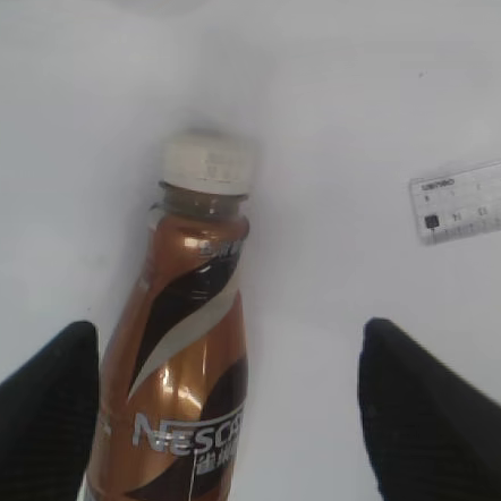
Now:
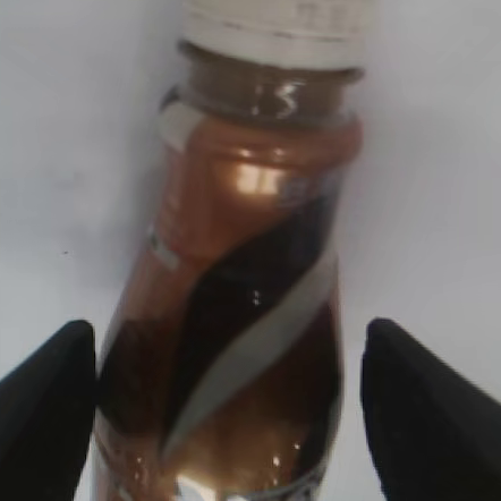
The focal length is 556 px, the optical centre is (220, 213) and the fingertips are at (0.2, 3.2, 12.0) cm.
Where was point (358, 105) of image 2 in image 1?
[247, 213]
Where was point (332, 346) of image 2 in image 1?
[237, 339]
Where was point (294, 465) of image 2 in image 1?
[215, 406]
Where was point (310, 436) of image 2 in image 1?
[223, 390]
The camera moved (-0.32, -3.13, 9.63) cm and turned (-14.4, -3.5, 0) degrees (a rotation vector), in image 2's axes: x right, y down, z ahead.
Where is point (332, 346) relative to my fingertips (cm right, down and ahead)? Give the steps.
In image 1: (237, 339)
Lens distortion: small
Corrected for the turn = (237, 339) rotated by (14.4, 3.5, 0) degrees = (270, 197)
Shift in y = 197 − 346 = -149 px
Pixels from centre = 197 − 213 = -16 px
Depth = (focal length × move down − pixels from centre × move ahead) ÷ shift = (556 × (-3.13) − (-16) × 9.63) ÷ (-149) = (-1740.28 − (-154.08)) ÷ (-149) = -1586.2 ÷ (-149) = 10.6 cm
Right of the camera = (x − centre x) × depth ÷ focal length = (332 − 220) × 10.6 ÷ 556 = 2.1 cm
Down from the camera = (y − centre y) × depth ÷ focal length = (346 − 213) × 10.6 ÷ 556 = 2.5 cm
From the fingertips = (right, down, depth) − fingertips = (2.1, 2.5, 10.6) − (0.2, 3.2, 12.0) = (1.9, -0.7, -1.4) cm
Between the fingers? maybe
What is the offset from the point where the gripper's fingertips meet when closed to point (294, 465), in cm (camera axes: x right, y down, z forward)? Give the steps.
In image 1: (215, 406)
Lens distortion: small
Corrected for the turn = (215, 406) rotated by (14.4, 3.5, 0) degrees = (249, 259)
Shift in y = 259 − 465 = -206 px
Pixels from centre = 259 − 213 = 46 px
Depth = (focal length × move down − pixels from centre × move ahead) ÷ shift = (556 × (-3.13) − 46 × 9.63) ÷ (-206) = (-1740.28 − 442.98) ÷ (-206) = -2183.26 ÷ (-206) = 10.6 cm
Right of the camera = (x − centre x) × depth ÷ focal length = (294 − 220) × 10.6 ÷ 556 = 1.4 cm
Down from the camera = (y − centre y) × depth ÷ focal length = (465 − 213) × 10.6 ÷ 556 = 4.8 cm
From the fingertips = (right, down, depth) − fingertips = (1.4, 4.8, 10.6) − (0.2, 3.2, 12.0) = (1.2, 1.6, -1.4) cm
Between the fingers? yes
